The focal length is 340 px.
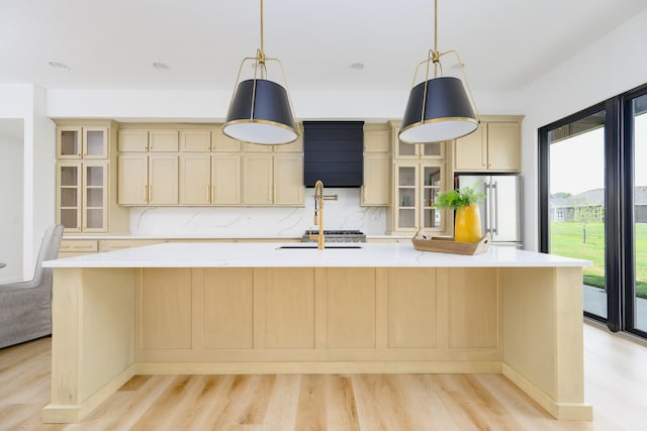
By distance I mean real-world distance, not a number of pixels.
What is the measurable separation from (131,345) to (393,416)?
170cm

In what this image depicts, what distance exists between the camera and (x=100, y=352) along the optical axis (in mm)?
1897

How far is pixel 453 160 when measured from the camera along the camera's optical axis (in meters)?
4.41

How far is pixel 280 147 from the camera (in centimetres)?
459

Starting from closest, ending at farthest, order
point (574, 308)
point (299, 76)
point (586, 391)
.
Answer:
point (574, 308)
point (586, 391)
point (299, 76)

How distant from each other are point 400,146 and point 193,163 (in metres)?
2.81

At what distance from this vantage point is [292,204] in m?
4.63

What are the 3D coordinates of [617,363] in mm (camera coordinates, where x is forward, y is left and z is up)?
(2436, -2123, -1074)

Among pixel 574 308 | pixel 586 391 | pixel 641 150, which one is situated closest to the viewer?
pixel 574 308

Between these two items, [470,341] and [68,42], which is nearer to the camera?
[470,341]

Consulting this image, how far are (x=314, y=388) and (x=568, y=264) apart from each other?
156 cm

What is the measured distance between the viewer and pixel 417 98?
71.5 inches

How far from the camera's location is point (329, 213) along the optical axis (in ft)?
16.4

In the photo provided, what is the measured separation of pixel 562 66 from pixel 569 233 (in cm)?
186

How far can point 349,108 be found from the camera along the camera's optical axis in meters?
4.42

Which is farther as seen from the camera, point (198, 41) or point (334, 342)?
point (198, 41)

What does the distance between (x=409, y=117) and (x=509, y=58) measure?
254 centimetres

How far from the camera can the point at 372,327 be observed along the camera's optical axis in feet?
7.33

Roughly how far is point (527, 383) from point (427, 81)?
1.85 meters

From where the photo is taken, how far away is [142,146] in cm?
456

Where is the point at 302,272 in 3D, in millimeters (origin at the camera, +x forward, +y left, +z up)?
(2229, 137, -375)

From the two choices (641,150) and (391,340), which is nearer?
(391,340)

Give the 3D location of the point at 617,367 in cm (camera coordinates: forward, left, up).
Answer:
(237, -206, -107)
